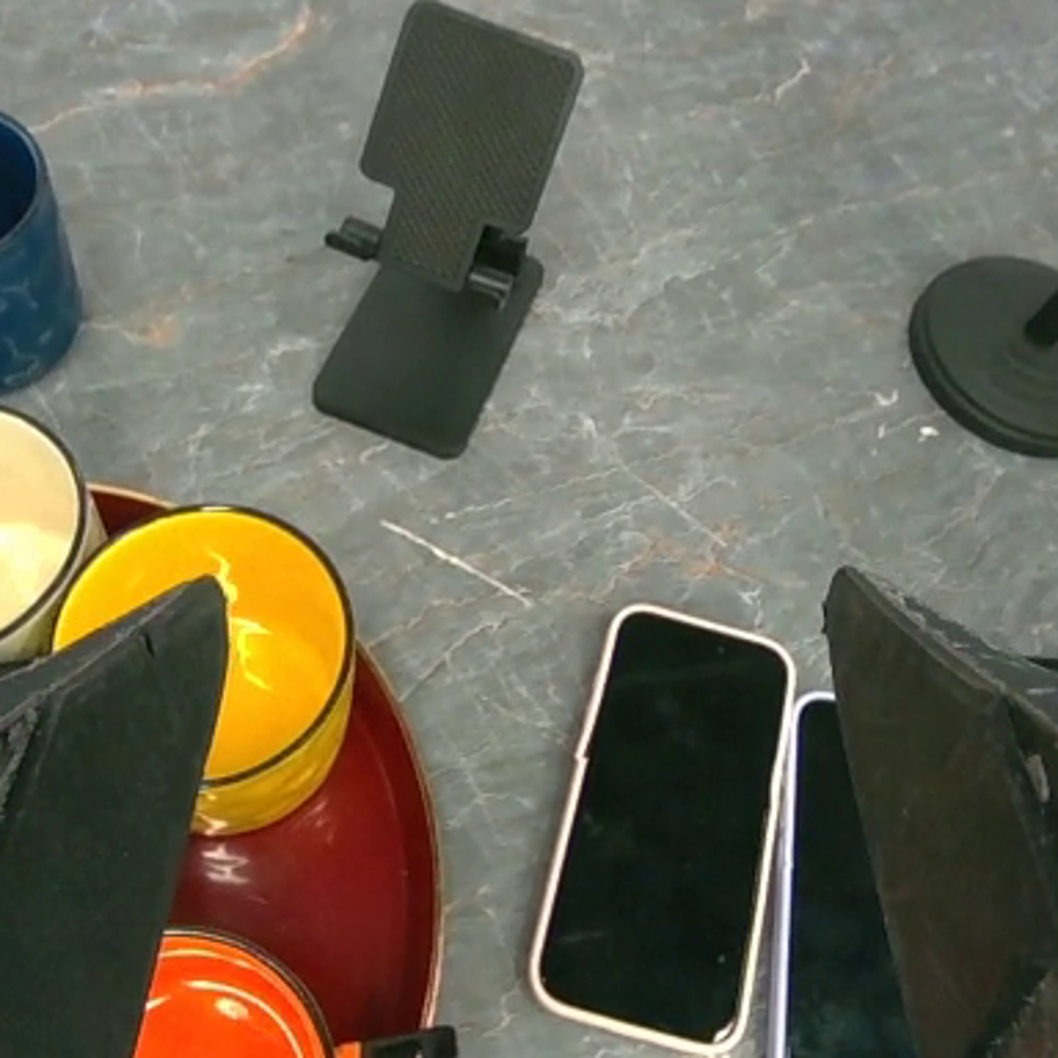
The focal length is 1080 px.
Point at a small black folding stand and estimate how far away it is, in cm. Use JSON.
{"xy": [478, 97], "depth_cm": 39.1}
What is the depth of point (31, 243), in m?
0.396
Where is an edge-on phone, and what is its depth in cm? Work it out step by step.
Location: (648, 929)
Endpoints: (627, 1034), (720, 626)
Span in pixels = sqrt((720 - 627)**2 + (1034 - 626)**2) = 418 px
Actual span ~ 14.9 cm
Depth = focal length * actual span / span in pixels = 1080 * 14.9 / 418 = 38.5 cm
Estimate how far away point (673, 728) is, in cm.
40.4
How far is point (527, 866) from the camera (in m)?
0.383
